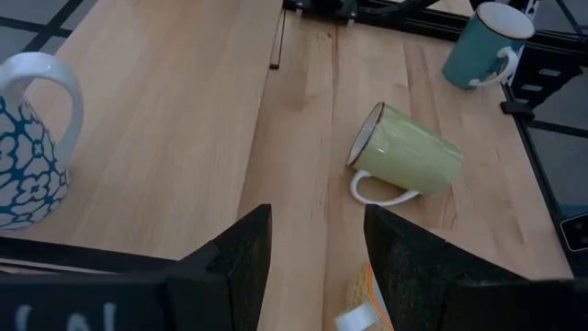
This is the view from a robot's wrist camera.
Query: Want the blue-patterned mug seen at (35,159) farther from the image centre? Push it from which side, right or left?
Result: right
Query: Would moving the blue-patterned mug leftward in the camera view bring it horizontally closer to the handle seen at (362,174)?
Result: no
Query: Would a student be correct in claiming the camera is closer to the handle than to the blue-patterned mug?
Result: no
Query: Rebuilding this photo as paper cutout layers, should the handle be placed in front of the blue-patterned mug?
Result: no
